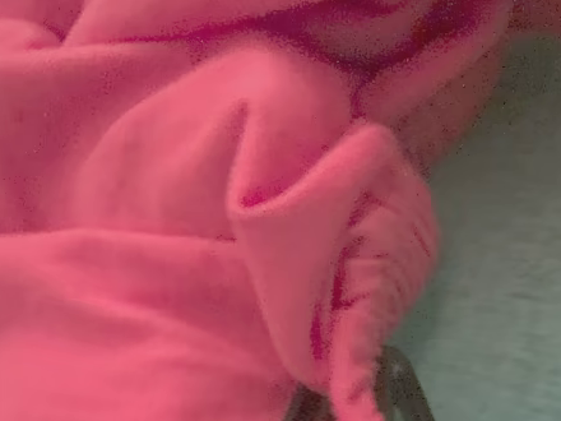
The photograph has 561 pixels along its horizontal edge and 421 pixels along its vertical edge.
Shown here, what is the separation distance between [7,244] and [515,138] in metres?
0.103

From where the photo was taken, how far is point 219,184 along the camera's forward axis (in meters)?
0.098

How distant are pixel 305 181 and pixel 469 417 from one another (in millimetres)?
49

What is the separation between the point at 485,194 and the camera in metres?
0.127

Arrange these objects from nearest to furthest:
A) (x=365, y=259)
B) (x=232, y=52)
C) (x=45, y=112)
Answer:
(x=365, y=259) < (x=232, y=52) < (x=45, y=112)

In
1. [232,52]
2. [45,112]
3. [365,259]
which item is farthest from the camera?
[45,112]

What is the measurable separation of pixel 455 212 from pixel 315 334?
0.054 metres

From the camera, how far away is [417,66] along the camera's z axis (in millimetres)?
109

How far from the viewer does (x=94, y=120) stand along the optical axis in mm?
126

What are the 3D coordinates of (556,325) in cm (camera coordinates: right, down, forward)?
(4.7, 1.9, 10.2)

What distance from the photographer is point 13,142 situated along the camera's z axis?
134mm

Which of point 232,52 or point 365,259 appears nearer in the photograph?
point 365,259

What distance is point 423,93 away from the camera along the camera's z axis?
0.358 feet

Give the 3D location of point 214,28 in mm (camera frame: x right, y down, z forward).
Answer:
(-11, -30, 114)

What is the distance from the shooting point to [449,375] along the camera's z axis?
0.340 ft

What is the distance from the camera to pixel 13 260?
4.57 inches

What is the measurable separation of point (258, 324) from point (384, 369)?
2.2 cm

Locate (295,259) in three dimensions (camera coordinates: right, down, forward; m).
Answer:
(0.002, 0.006, 0.082)

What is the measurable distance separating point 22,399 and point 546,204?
0.331 feet

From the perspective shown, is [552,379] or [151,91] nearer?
[552,379]

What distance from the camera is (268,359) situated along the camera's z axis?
0.095m

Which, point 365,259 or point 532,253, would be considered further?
point 532,253

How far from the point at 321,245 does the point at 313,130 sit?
1.9 cm
